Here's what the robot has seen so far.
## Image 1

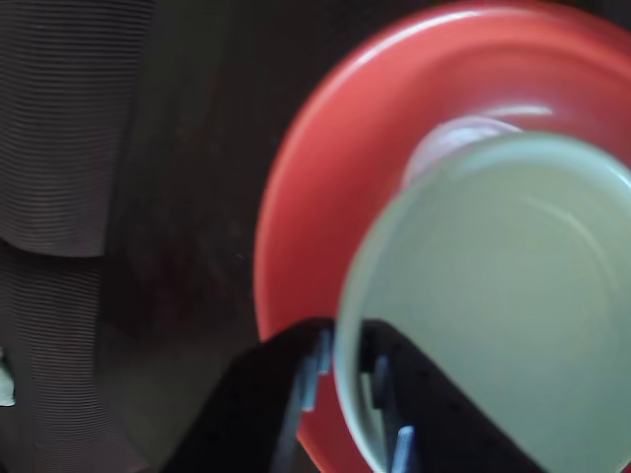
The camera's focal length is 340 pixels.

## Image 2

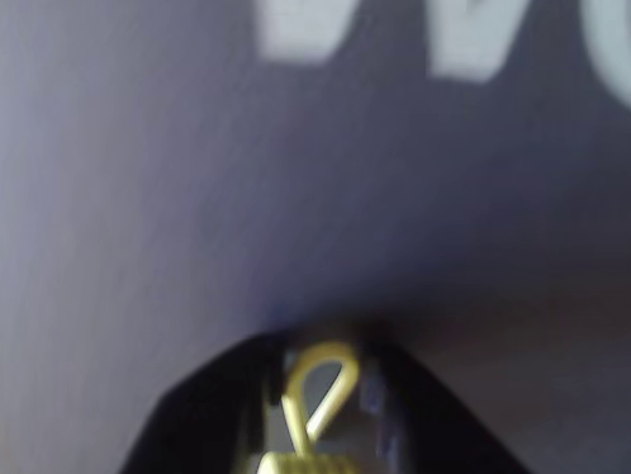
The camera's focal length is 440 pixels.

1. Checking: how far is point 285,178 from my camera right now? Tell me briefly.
3.6 inches, roughly.
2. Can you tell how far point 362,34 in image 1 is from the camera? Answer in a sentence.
That's 7.1 inches.
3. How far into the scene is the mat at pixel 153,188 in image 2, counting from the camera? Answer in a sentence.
The depth is 3.6 inches.
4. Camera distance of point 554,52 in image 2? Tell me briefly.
About 3.5 inches.
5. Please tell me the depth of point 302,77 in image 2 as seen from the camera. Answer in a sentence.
I'd say 3.4 inches.
